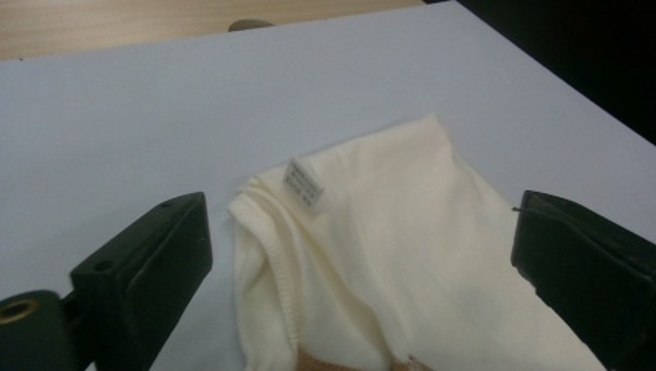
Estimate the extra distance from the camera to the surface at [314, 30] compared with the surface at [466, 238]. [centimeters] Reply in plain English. Looks like 8.7 cm.
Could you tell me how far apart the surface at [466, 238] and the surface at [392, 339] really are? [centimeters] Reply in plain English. 7.2 cm
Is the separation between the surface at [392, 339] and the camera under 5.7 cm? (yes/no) No
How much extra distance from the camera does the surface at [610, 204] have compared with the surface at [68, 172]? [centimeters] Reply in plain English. I'd say 9.6 cm.
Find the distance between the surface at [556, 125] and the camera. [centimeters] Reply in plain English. Roughly 27.7 cm from the viewpoint.
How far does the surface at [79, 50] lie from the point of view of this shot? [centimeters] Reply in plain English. 20.8 cm, roughly.
